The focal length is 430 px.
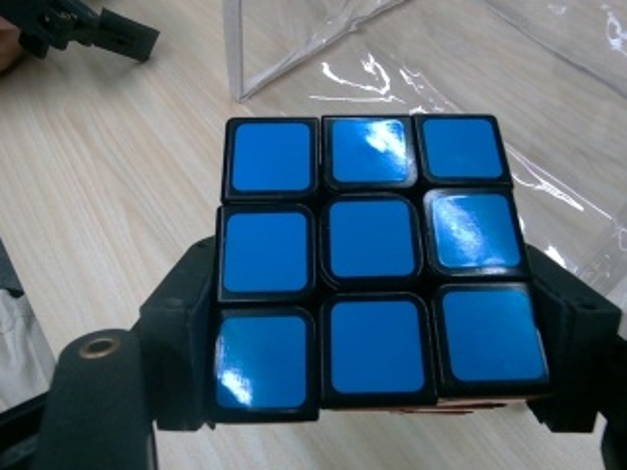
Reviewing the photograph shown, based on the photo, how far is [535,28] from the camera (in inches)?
11.81

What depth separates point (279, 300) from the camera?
0.252 feet

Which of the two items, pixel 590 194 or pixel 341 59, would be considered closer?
pixel 590 194

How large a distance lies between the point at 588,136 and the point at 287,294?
0.837 feet

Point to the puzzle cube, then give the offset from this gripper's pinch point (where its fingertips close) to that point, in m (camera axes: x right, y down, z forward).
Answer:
(373, 265), offset (0.000, -0.001, -0.034)

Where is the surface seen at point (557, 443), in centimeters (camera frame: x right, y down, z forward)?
(10.4, 8.9, 17.8)

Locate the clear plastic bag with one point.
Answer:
(537, 108)

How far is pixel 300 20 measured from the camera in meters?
0.32

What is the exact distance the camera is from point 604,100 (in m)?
0.27

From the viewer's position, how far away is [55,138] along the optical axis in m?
0.28

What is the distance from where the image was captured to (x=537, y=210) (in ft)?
0.76

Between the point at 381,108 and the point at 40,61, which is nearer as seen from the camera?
the point at 381,108

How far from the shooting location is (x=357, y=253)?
7.9 cm

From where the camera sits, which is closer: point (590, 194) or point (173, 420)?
point (173, 420)

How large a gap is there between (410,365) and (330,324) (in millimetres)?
15

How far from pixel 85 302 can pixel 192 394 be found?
0.606 ft

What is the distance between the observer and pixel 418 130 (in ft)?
0.30

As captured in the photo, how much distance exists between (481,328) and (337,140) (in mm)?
46

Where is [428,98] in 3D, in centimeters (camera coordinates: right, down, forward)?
(7.5, -8.9, 27.5)
